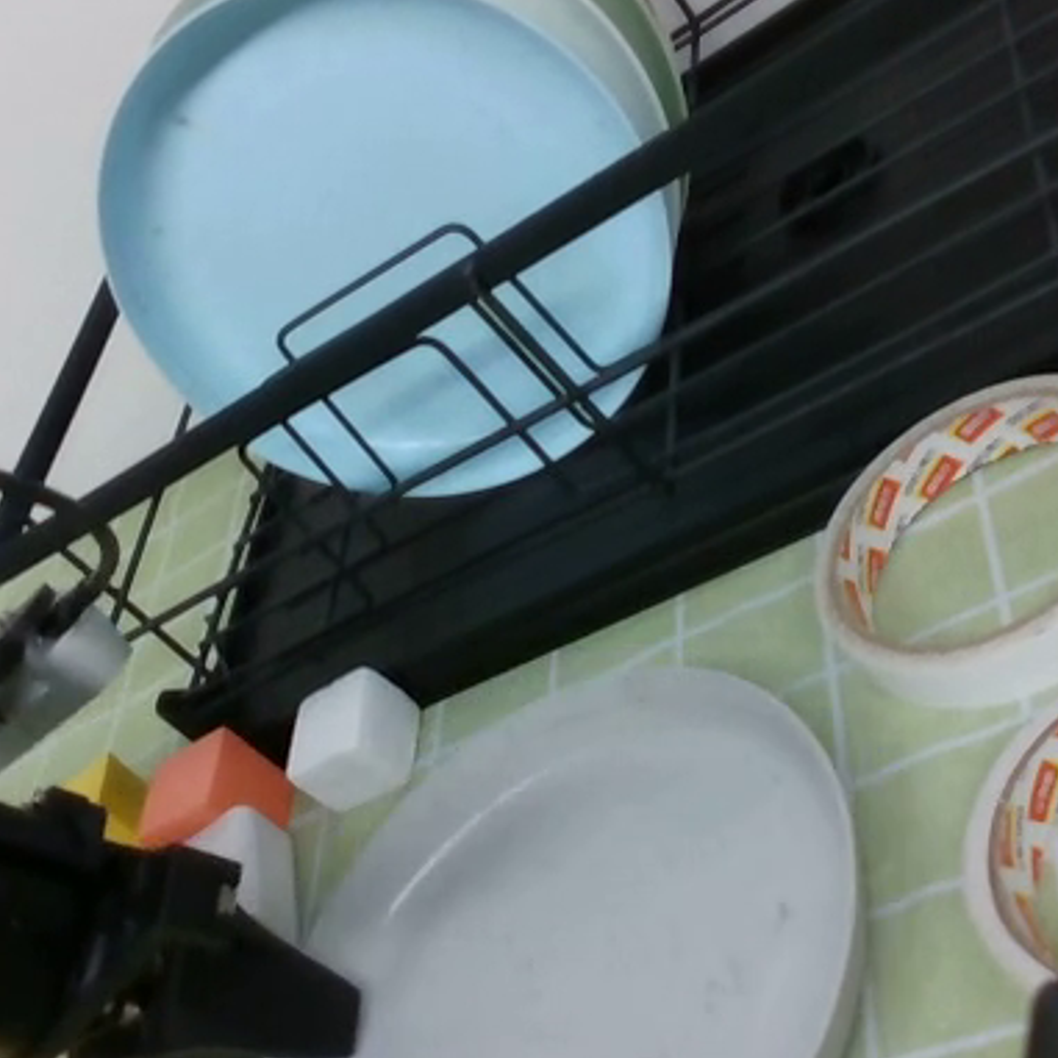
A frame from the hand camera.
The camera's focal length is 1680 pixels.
Prompt: Estimate the white charger block at (356,726)'s real width, not how big it looks in the image. Give it in mm. Tell me briefly.
Response: Somewhere near 41 mm.

Prompt: Which of these is closer to the viewer: the plate at (598,931) or the orange block at (215,778)? Answer in a sentence.
Response: The plate is closer.

Prompt: please estimate depth for the white charger block at (356,726)
Give it in mm. Answer in a sentence.
Response: The white charger block at (356,726) sits about 544 mm away.

Prompt: the depth at the rack at (981,168) (mm)? Answer in a sentence.
Response: The depth is 515 mm.

